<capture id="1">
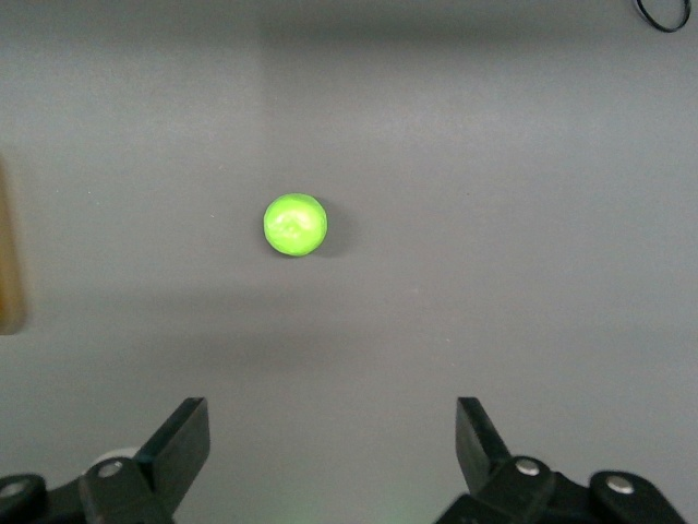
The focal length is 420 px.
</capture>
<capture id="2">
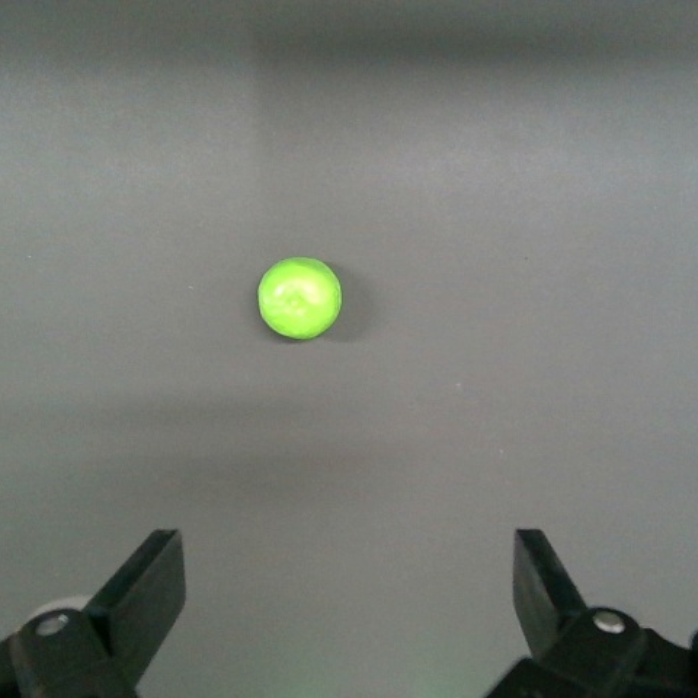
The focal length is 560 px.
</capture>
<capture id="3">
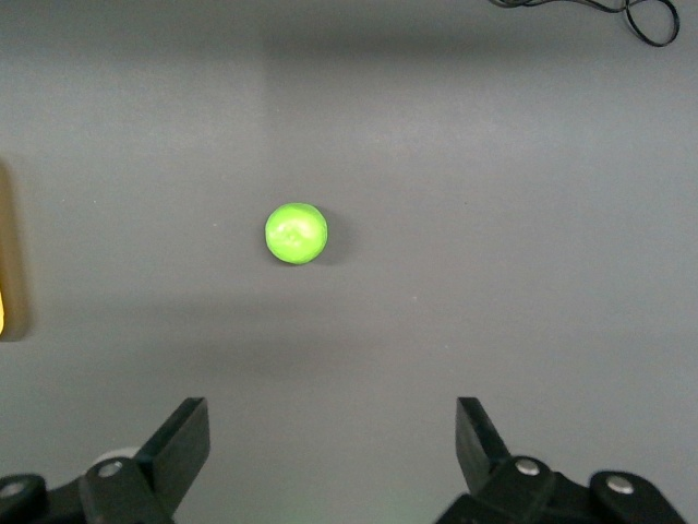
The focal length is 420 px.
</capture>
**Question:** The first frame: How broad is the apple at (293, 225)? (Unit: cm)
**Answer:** The width across the apple at (293, 225) works out to 7.7 cm.

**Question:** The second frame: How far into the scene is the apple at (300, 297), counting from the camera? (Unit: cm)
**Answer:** From the lens, the apple at (300, 297) is about 50.2 cm away.

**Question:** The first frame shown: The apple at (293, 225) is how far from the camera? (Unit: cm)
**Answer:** The estimated depth of the apple at (293, 225) from the camera is 49.4 cm.

